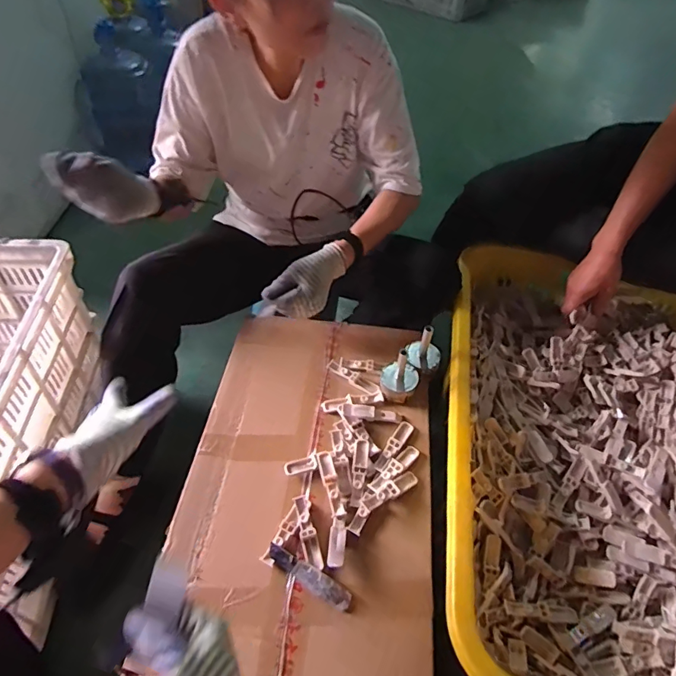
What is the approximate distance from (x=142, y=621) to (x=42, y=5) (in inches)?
88.52

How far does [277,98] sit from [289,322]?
1.424 ft

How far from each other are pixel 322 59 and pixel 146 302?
0.58 m

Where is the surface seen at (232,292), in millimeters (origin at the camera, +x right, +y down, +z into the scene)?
(-246, -107, 1105)

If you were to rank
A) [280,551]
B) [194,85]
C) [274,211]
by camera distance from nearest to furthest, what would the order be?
[280,551]
[194,85]
[274,211]

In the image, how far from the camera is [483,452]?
81.2 cm

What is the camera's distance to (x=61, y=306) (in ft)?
3.27

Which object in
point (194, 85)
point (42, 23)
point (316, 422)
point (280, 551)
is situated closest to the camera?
point (280, 551)

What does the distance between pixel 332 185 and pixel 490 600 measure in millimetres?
823

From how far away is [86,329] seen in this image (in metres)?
1.11

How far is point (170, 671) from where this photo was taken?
36.8 cm

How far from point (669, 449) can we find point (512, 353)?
1.047 feet

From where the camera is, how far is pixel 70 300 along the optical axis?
1.03 metres

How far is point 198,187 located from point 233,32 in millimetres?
307

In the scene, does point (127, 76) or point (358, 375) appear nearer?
point (358, 375)

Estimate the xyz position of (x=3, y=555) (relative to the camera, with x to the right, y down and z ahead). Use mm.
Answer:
(-282, 184, 400)

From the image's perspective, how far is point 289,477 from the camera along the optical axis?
0.74m

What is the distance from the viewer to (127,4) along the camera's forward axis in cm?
225.4

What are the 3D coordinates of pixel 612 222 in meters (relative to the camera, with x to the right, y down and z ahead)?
(0.546, -0.231, 0.942)

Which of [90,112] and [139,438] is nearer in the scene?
[139,438]

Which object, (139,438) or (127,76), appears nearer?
(139,438)

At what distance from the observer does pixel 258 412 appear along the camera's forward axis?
826mm

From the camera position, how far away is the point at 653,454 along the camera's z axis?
856 millimetres
